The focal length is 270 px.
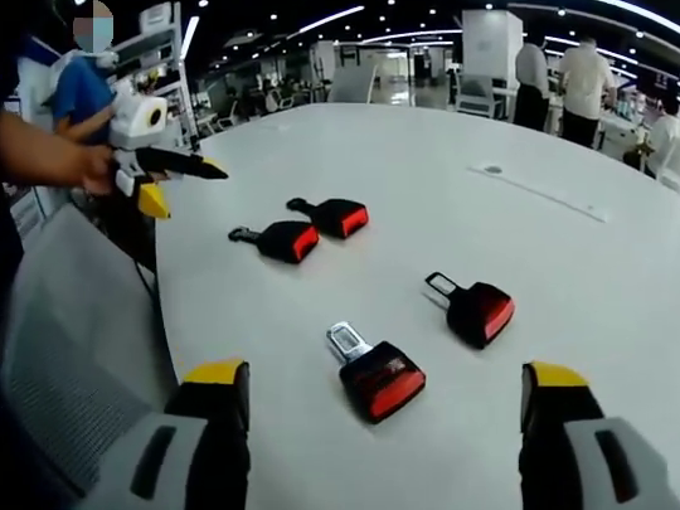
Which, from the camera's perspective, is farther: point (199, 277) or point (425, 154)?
point (425, 154)

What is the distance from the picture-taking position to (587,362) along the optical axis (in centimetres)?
14.6

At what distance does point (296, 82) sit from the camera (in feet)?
17.250

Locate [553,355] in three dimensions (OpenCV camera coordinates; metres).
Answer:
(0.184, 0.093, 0.166)

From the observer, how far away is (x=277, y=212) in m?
0.434

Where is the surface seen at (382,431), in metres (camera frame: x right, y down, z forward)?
(0.026, 0.128, 0.160)

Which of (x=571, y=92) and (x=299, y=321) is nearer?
(x=299, y=321)

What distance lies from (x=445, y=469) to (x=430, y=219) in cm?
30.6

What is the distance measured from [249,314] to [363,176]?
343 mm

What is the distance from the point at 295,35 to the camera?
5156 mm

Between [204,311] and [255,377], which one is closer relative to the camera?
[255,377]

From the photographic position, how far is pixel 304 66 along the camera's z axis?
5.588 meters

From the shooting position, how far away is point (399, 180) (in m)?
0.461

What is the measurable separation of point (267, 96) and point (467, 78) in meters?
4.343

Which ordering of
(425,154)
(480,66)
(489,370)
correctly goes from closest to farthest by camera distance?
(489,370)
(425,154)
(480,66)

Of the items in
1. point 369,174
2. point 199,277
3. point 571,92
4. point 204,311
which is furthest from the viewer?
point 571,92

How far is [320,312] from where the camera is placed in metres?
0.257

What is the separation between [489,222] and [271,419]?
1.159 feet

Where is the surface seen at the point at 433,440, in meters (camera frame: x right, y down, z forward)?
(0.061, 0.132, 0.146)

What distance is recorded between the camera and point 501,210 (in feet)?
1.131

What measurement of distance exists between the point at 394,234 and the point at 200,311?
0.855ft

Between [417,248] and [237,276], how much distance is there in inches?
8.93

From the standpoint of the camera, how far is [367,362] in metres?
0.180
